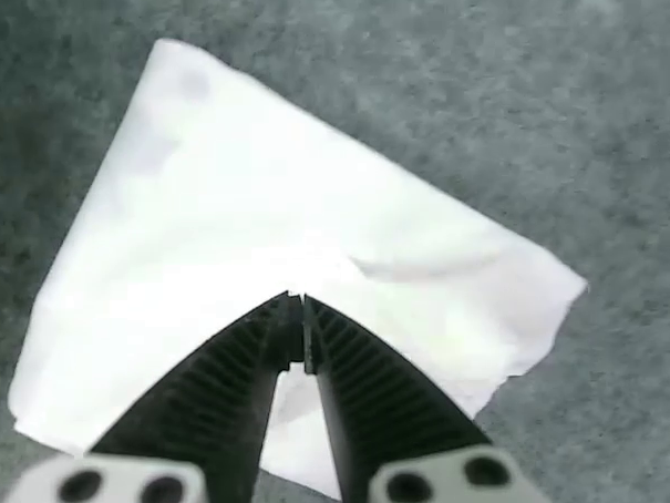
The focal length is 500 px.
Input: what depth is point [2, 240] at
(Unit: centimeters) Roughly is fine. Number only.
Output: 19
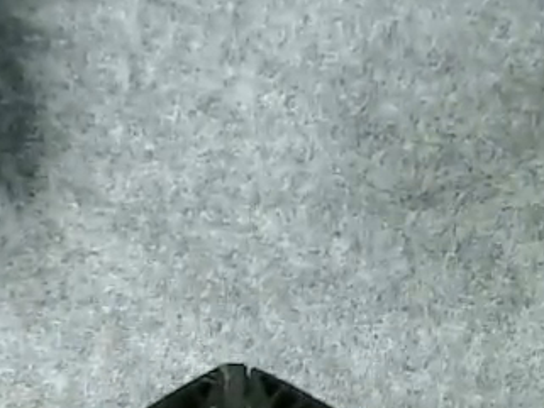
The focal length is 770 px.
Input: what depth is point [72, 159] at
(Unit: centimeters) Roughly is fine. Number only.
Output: 18
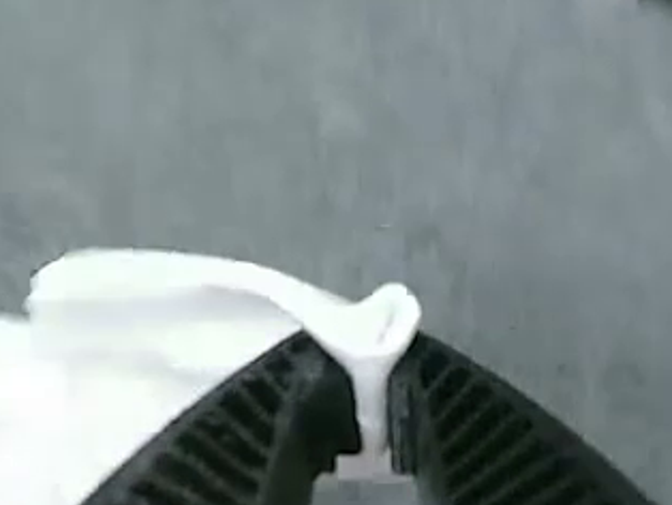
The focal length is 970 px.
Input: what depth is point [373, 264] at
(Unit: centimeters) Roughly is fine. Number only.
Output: 34
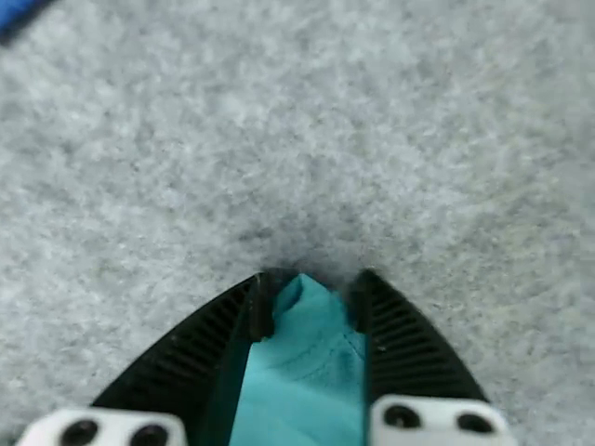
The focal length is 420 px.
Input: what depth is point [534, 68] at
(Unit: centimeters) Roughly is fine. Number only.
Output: 9
